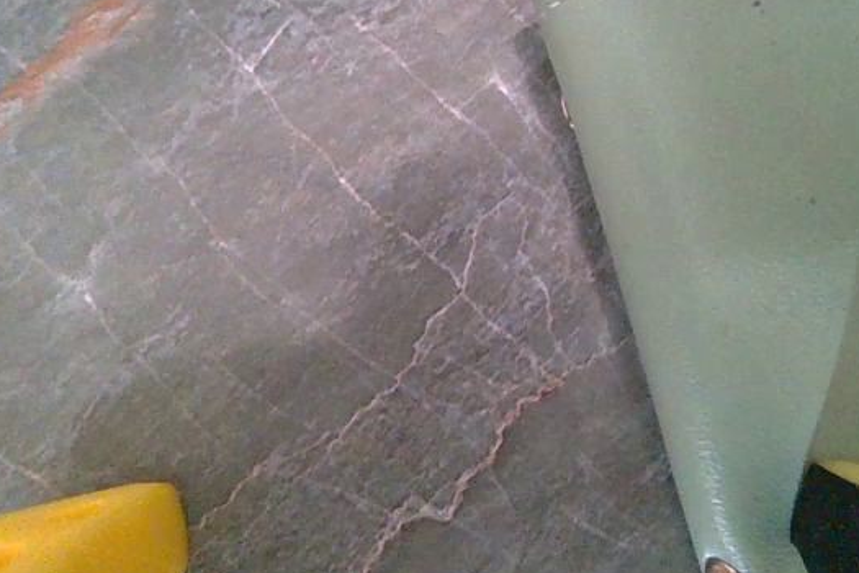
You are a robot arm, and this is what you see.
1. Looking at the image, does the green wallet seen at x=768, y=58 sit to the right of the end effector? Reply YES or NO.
YES.
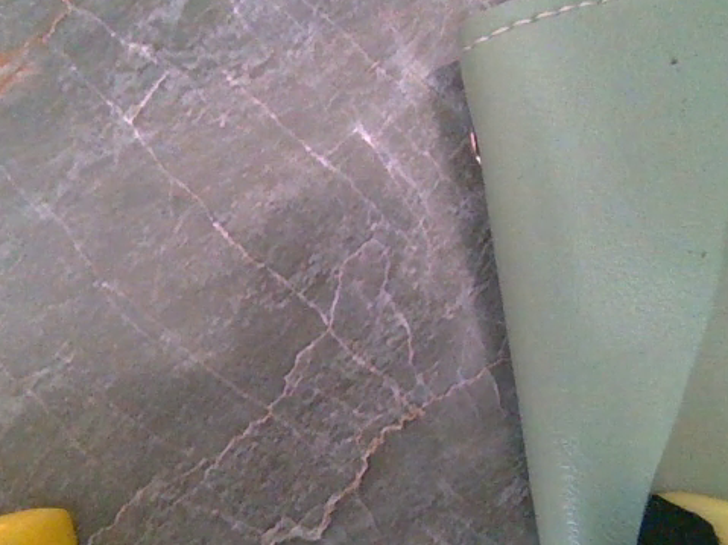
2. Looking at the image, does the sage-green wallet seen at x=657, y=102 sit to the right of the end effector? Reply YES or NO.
YES.
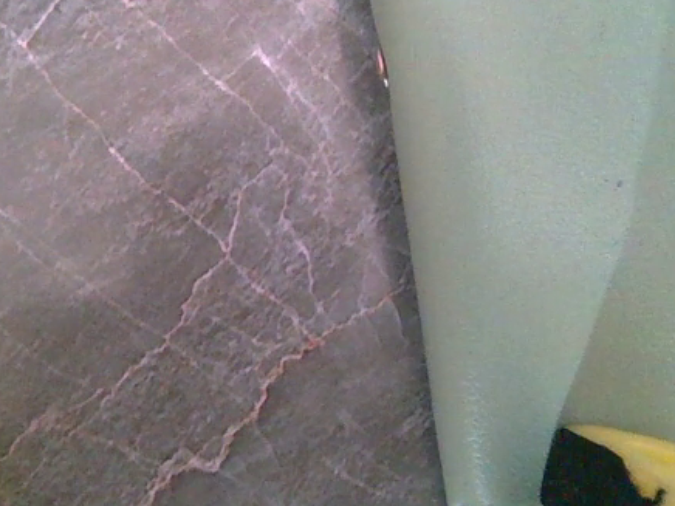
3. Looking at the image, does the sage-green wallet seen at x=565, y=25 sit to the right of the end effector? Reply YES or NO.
YES.
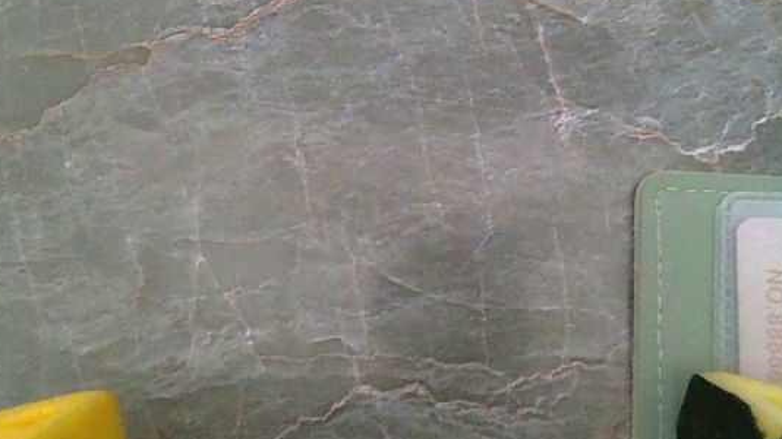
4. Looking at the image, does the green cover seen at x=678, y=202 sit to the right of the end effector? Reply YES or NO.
YES.
